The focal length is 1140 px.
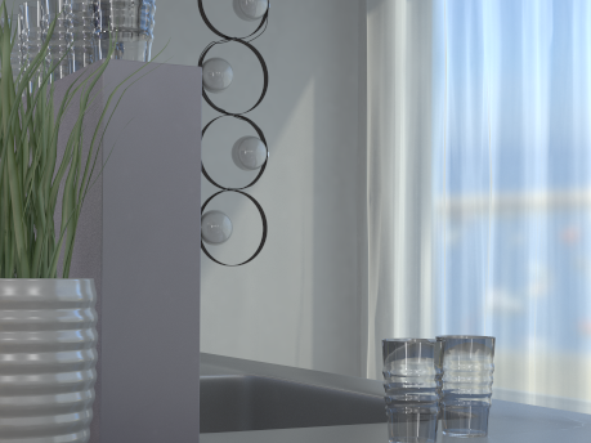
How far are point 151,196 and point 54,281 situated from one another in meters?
0.20

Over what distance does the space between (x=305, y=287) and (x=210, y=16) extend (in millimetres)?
1496

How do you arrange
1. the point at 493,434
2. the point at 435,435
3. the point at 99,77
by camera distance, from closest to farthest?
the point at 99,77
the point at 435,435
the point at 493,434

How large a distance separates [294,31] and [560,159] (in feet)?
6.08

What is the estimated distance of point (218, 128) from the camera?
5838mm

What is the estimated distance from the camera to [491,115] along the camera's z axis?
16.9ft

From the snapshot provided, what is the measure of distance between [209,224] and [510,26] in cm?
156

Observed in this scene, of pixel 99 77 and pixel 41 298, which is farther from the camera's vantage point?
pixel 99 77

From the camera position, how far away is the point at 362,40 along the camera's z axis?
20.2 feet

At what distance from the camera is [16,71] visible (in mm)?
1384

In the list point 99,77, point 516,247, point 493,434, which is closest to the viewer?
point 99,77

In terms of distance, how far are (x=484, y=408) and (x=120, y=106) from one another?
0.61 m

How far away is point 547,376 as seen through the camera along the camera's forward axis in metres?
4.77

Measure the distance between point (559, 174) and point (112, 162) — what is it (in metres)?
3.94

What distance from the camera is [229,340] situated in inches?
229

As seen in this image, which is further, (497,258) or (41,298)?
(497,258)

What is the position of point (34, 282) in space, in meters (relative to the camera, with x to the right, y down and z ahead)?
(-0.20, 0.05, 0.87)

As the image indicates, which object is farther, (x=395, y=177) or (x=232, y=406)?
(x=395, y=177)

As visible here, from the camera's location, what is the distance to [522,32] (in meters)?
5.05

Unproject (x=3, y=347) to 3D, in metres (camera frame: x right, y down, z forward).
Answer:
(-0.22, 0.10, 0.85)

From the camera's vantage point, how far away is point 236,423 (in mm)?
2203

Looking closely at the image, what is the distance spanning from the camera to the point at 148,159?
3.45ft

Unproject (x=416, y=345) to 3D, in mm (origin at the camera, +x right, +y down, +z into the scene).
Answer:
(135, 139, 1290)
